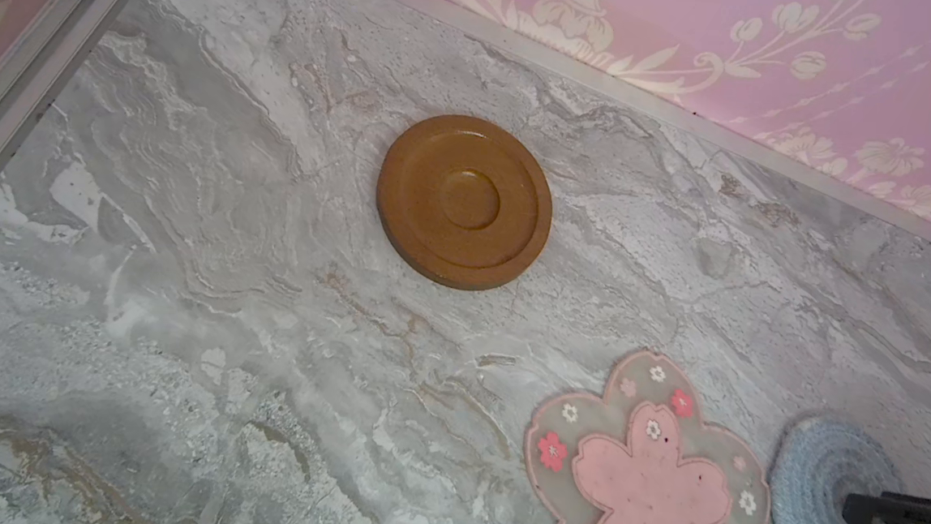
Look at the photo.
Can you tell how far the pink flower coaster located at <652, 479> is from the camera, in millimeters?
Approximately 313 mm.
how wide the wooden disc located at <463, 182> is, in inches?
I'd estimate 4.2 in.
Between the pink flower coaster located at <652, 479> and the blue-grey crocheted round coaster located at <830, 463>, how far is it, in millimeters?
Somewhere around 132 mm.
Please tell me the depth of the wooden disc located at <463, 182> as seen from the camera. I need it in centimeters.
Its depth is about 34.5 cm.
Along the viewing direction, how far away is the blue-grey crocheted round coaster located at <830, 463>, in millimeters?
It's roughly 351 mm from the lens.
